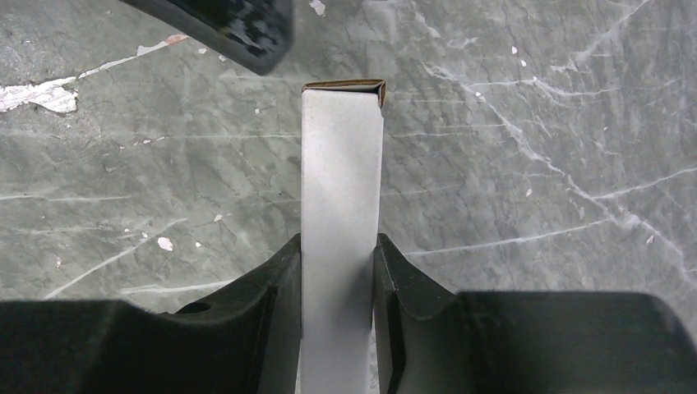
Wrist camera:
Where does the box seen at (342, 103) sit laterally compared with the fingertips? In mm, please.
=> 2 mm to the right
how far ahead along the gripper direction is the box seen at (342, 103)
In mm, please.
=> 11 mm
